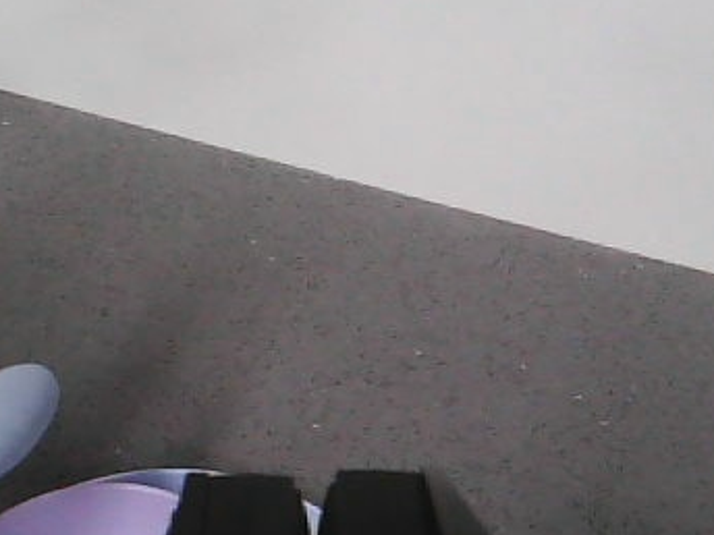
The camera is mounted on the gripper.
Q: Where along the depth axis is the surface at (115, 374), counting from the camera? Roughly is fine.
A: 544 mm
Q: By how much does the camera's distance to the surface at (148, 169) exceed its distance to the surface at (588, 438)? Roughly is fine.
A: 136 mm
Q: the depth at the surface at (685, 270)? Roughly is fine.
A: 663 mm
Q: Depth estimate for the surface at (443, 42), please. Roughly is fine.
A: 618 mm
